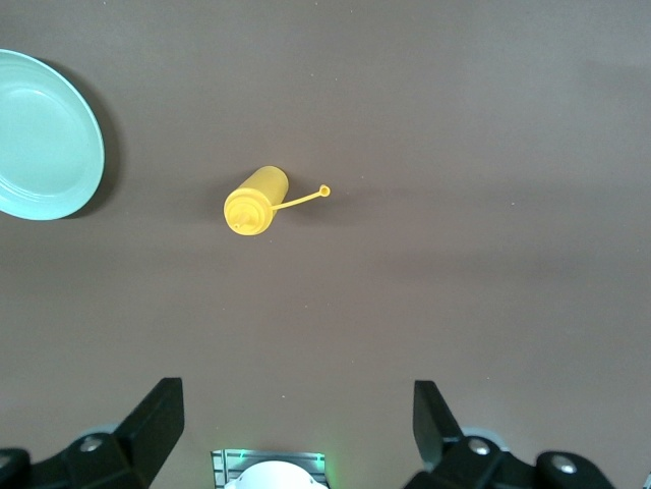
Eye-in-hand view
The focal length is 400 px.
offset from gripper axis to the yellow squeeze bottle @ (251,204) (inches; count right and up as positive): [-2.3, 2.9]
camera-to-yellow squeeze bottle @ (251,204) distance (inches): 14.6
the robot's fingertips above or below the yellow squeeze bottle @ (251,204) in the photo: below
